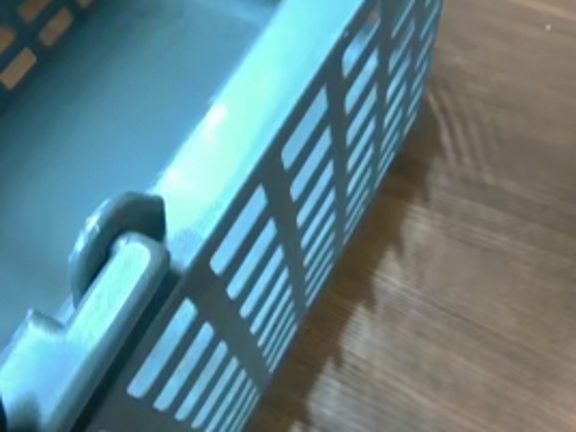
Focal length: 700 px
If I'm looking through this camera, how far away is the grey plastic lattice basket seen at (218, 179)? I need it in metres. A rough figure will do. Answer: 0.14 metres
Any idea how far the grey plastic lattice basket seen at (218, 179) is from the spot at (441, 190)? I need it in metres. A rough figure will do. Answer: 0.30 metres
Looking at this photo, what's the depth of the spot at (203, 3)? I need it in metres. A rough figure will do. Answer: 0.47 metres
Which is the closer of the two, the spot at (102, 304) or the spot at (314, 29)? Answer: the spot at (102, 304)
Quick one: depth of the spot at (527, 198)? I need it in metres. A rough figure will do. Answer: 0.41 metres
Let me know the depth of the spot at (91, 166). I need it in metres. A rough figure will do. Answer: 0.43 metres
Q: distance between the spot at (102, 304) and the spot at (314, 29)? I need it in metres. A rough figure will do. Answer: 0.08 metres
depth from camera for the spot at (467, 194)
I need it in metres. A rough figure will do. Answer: 0.42 metres
